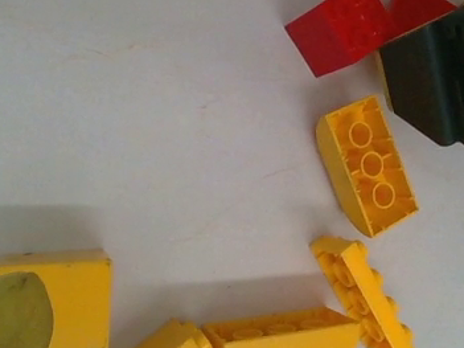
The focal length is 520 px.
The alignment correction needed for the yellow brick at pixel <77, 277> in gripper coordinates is 81 millimeters left and 62 millimeters down.
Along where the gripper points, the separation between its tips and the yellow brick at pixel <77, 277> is 69 millimeters.
